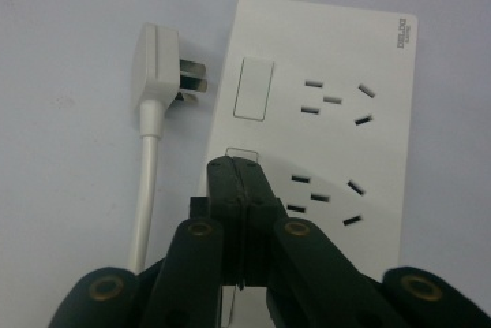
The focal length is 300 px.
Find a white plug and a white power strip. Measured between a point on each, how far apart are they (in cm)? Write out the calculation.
White plug: pixel (162, 73), depth ~ 13.0 cm
White power strip: pixel (313, 112), depth ~ 13.1 cm
Gap across the image ~ 6.8 cm
Depth gap = 13.1 - 13.0 = 0.1 cm
Total distance = sqrt(gap across the image**2 + depth gap**2) = sqrt(6.8**2 + 0.1**2) = 6.8 cm
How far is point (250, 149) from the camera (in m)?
0.130
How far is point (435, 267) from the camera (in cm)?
13.6
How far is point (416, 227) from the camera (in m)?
0.139
